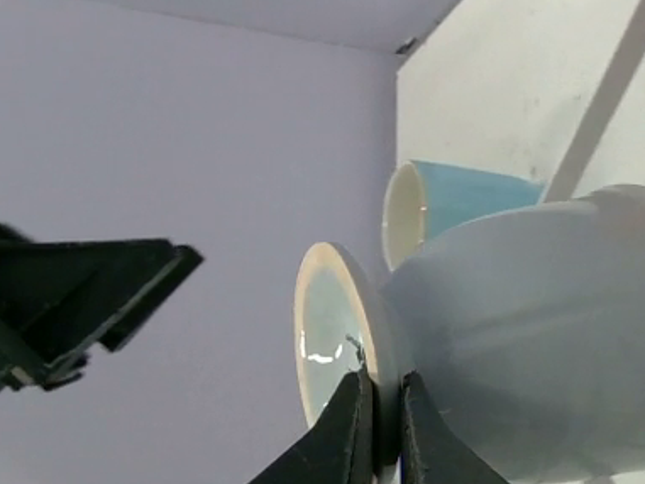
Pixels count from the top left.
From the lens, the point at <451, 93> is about 66.6 cm away.
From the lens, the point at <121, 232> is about 76.9 cm away.
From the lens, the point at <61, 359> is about 32.2 cm away.
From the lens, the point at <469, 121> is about 61.6 cm away.
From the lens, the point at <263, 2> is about 76.8 cm away.
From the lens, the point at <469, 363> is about 13.6 cm away.
